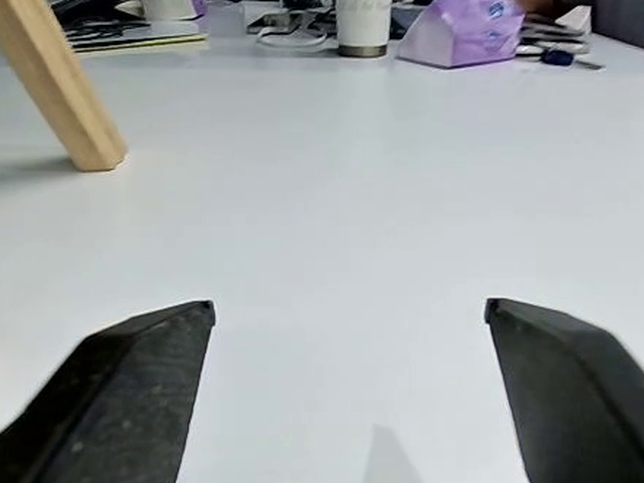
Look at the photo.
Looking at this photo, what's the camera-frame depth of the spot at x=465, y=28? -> Roughly 48.8 cm.
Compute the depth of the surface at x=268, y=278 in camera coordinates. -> Around 18.9 cm.
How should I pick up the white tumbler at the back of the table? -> Grip it around its sides and keep it upright in case there is liquid inside.
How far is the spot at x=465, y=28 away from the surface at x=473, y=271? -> They're about 39.8 cm apart.
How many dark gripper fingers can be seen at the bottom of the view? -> There are two dark gripper fingers, one on each side.
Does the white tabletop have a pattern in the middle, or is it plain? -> The middle of the tabletop is plain and smooth-looking, with no printed pattern.
